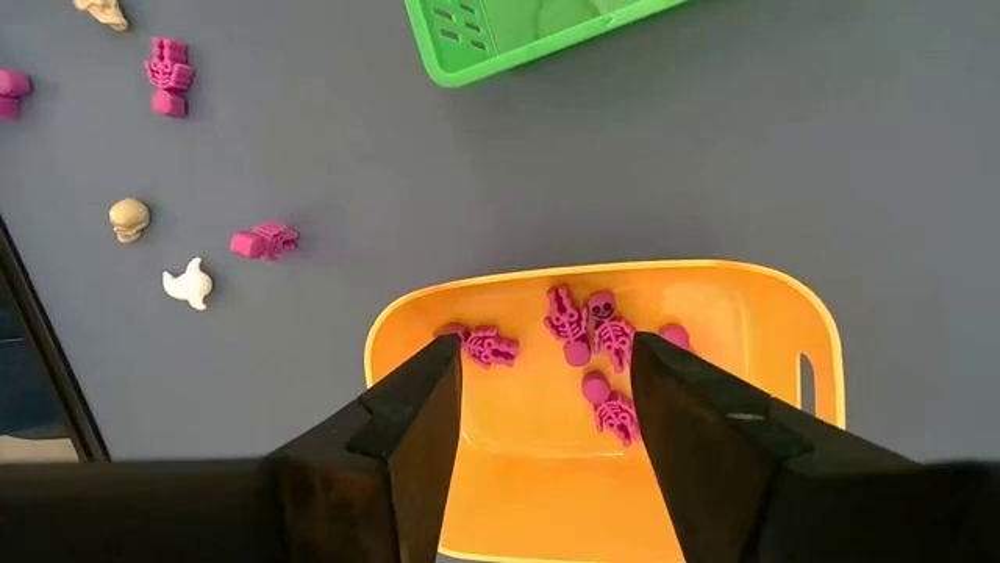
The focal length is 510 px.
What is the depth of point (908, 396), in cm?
19.9
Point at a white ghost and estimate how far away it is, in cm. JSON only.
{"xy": [189, 286], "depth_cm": 25.8}
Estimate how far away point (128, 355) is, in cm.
28.5
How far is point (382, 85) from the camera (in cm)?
22.2
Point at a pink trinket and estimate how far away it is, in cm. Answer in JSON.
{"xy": [567, 315], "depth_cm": 21.0}
